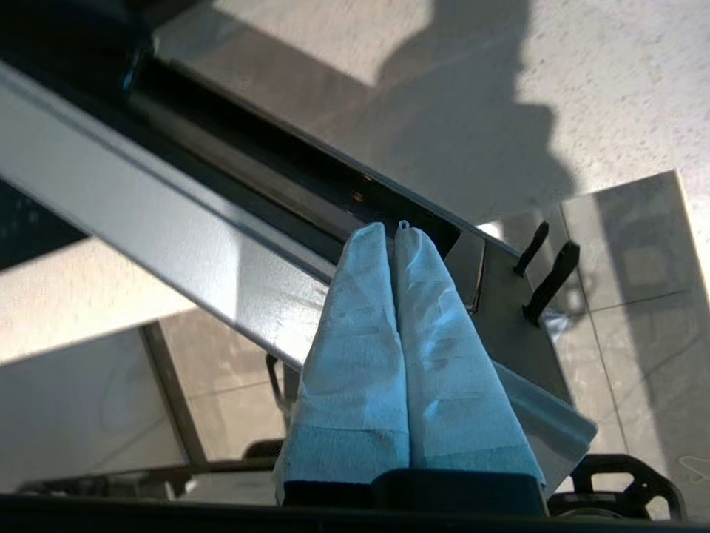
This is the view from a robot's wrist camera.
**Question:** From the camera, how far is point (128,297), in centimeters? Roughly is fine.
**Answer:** 48 cm

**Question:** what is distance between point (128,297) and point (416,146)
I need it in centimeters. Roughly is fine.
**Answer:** 32 cm

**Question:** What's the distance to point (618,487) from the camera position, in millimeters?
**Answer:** 429 mm

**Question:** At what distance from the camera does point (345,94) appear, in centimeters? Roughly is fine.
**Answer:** 39 cm

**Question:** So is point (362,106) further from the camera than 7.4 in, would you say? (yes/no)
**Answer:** yes

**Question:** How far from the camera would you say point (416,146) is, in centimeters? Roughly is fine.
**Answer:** 38 cm

